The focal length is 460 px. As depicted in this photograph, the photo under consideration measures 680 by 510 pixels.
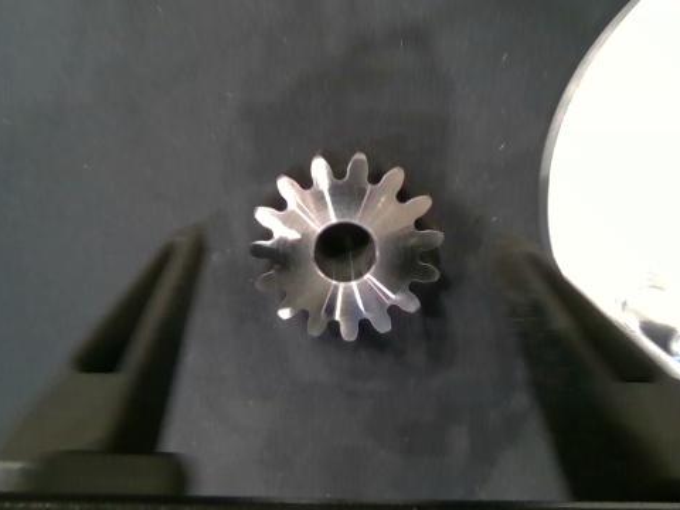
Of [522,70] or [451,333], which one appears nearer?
[522,70]

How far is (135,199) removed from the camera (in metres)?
0.143

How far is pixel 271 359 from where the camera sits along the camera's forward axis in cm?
16.1

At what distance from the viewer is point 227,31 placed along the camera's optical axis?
13.0 cm

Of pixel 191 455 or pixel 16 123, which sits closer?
pixel 16 123

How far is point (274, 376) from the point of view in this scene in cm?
16.3

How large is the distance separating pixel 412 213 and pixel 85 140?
103 mm

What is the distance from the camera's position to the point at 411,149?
140mm

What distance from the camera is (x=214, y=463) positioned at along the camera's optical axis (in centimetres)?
17.4

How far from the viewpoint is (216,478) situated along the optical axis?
0.175 meters

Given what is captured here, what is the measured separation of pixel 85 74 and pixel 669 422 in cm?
16.2

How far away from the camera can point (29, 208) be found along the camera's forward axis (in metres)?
0.142

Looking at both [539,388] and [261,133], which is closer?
[539,388]

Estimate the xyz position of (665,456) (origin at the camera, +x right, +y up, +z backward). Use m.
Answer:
(0.049, -0.030, -0.072)

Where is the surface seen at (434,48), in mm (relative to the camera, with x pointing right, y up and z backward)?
(27, 59, -133)

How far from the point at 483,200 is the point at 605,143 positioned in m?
0.036

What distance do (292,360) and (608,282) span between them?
0.104 metres

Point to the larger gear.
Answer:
(349, 244)
